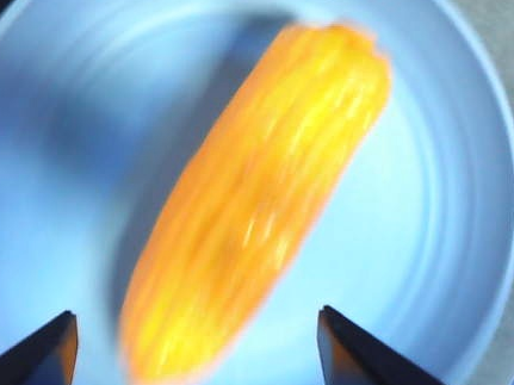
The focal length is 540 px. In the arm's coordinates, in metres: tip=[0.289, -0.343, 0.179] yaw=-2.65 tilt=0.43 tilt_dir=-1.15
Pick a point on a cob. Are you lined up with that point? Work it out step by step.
Cob: at (258, 205)
Where the gripper would land: (196, 290)
Gap right in the picture ≈ 0.023 m
Gap up in the picture ≈ 0.031 m
Picture right, in the arm's axes = (cos(yaw), sin(yaw)) = (cos(-2.65), sin(-2.65)) = (-0.882, -0.472)
Picture up, in the arm's axes = (-sin(yaw), cos(yaw)) = (0.472, -0.882)
Move = gap right × picture right + gap up × picture up = 0.023 × (-0.882, -0.472) + 0.031 × (0.472, -0.882) = (-0.006, -0.038) m
Target = tip + move = (0.289, -0.343) + (-0.006, -0.038) = (0.283, -0.381) m
Distance to move = √((-0.006)² + (-0.038)²) = 0.038 m
Lined up (within 0.02 m)? 0.038 ≥ 0.02, so no
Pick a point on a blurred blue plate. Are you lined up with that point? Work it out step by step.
Blurred blue plate: at (47, 144)
Where the gripper would land: (196, 290)
Gap right in the picture ≈ -0.062 m
Gap up in the picture ≈ 0.058 m
Picture right, in the arm's axes = (cos(yaw), sin(yaw)) = (cos(-2.65), sin(-2.65)) = (-0.882, -0.472)
Picture up, in the arm's axes = (-sin(yaw), cos(yaw)) = (0.472, -0.882)
Move = gap right × picture right + gap up × picture up = -0.062 × (-0.882, -0.472) + 0.058 × (0.472, -0.882) = (0.082, -0.022) m
Target = tip + move = (0.289, -0.343) + (0.082, -0.022) = (0.371, -0.365) m
Distance to move = √(0.082² + (-0.022)²) = 0.085 m
Lined up (within 0.02 m)? 0.085 ≥ 0.02, so no
